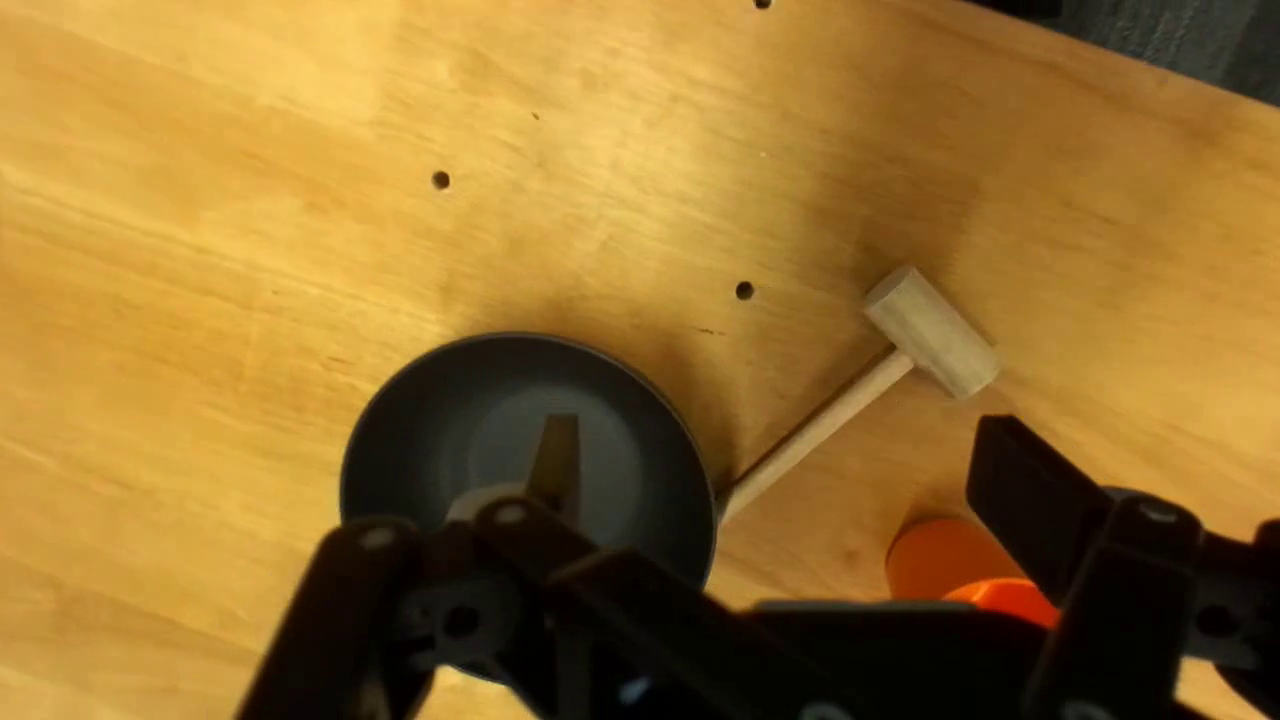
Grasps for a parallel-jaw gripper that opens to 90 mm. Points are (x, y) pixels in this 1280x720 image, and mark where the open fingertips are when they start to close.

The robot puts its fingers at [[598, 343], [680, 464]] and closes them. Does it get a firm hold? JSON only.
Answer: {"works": false, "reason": "too_narrow"}

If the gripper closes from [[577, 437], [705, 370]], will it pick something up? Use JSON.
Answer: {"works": true}

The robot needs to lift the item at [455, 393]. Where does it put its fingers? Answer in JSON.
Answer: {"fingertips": [[543, 415], [548, 297]]}

